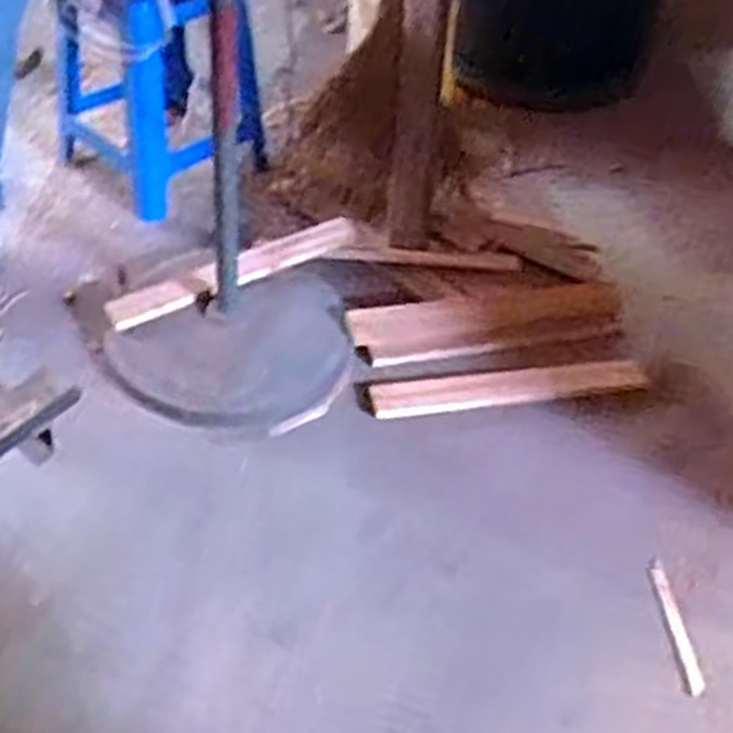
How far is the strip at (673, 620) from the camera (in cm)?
146.7
